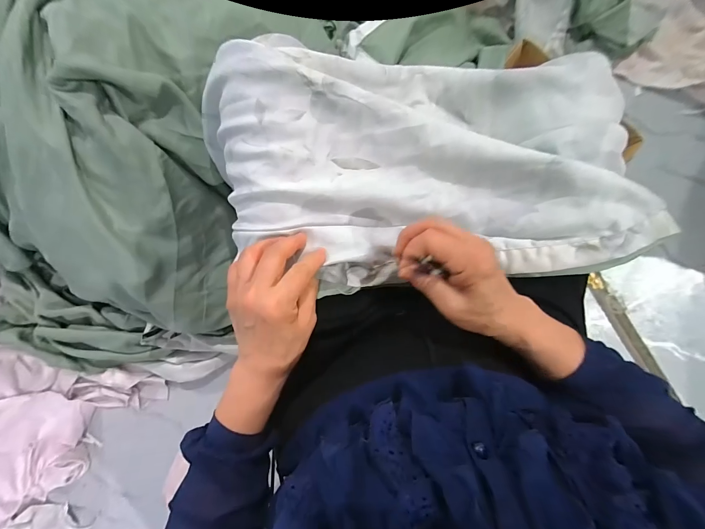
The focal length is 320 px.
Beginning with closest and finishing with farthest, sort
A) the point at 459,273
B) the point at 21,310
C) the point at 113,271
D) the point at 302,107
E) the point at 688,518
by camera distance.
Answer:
the point at 688,518 → the point at 459,273 → the point at 302,107 → the point at 113,271 → the point at 21,310

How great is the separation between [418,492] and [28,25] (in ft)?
2.361

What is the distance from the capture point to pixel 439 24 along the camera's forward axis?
686 millimetres

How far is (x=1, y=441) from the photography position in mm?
777

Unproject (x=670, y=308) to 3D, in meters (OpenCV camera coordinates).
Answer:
(0.811, 0.113, 0.813)

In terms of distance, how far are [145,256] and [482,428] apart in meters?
0.605

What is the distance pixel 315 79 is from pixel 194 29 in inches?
13.84

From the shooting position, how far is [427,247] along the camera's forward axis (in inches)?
10.63

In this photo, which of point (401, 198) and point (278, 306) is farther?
point (401, 198)

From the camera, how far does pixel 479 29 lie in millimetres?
763

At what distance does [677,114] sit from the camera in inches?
32.00

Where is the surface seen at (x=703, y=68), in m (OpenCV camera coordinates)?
(0.814, -0.455, 0.744)

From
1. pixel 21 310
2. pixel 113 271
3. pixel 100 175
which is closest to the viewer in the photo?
pixel 100 175

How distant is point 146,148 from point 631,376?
0.672 metres

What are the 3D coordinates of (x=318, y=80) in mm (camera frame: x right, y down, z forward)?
(-33, -181, 313)

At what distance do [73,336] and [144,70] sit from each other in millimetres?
710

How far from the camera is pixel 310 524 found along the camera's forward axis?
0.174m

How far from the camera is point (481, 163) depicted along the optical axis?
34.1cm

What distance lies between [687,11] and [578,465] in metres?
1.097

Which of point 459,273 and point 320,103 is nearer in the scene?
point 459,273

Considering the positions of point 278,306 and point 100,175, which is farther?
point 100,175

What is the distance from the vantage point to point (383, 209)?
346 mm

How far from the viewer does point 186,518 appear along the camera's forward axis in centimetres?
28.3
